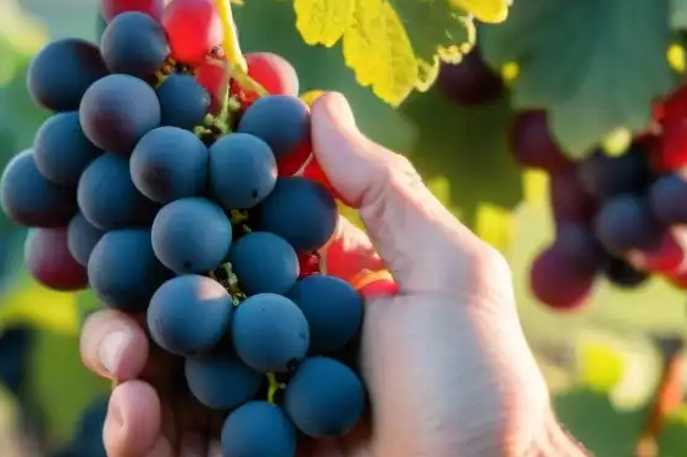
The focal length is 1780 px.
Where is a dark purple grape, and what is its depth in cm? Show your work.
Position in the image: (65, 73)
Endpoints: (32, 99), (98, 49)
Apparent span = √((98 − 32)² + (99 − 49)²) = 83 px
Actual span ≈ 2.2 cm
Depth = focal length × actual span / apparent span = 1780 × 2.2 / 83 = 47.2 cm
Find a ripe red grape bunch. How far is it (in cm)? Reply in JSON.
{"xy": [195, 217], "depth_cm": 43.1}
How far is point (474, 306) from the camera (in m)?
0.457
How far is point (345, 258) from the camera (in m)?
0.483
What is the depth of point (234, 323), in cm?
43.3
